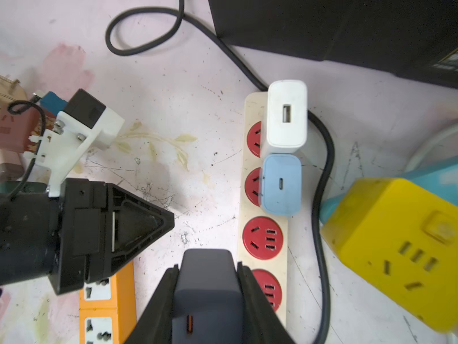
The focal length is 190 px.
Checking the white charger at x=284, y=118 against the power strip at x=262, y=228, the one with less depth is the white charger.
